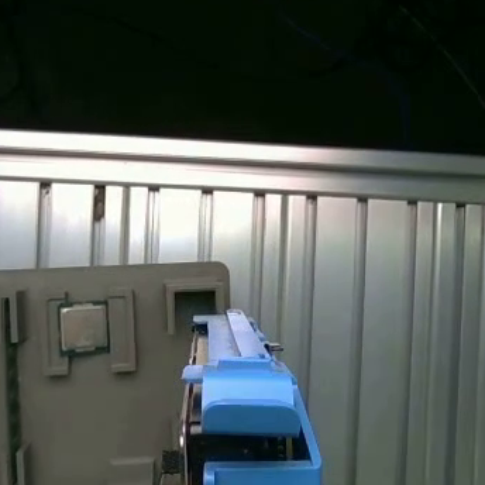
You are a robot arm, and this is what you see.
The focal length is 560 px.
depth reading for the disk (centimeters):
11
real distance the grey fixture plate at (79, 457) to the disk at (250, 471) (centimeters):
33
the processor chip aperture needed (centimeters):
3
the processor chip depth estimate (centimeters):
40
